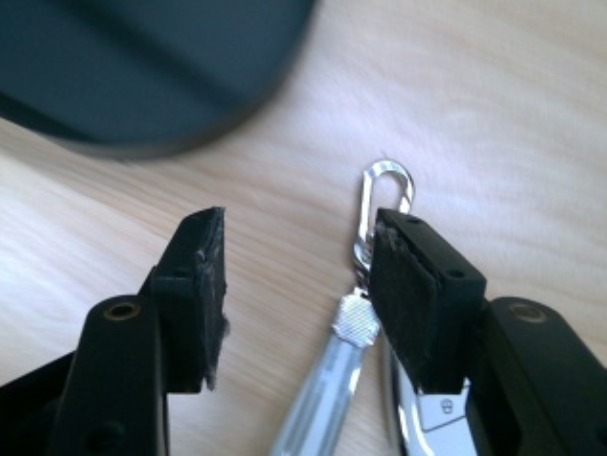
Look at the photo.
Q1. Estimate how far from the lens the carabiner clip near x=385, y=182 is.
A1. It's about 18.2 cm away.

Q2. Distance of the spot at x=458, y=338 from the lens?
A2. 7.8 cm, roughly.

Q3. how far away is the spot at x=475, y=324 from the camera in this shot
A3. I'd estimate 7.7 cm.

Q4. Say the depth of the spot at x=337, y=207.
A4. It's roughly 17.9 cm from the lens.

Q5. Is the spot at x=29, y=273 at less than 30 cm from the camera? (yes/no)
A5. Yes.

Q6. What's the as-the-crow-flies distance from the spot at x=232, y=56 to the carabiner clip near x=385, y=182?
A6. ~8.5 cm

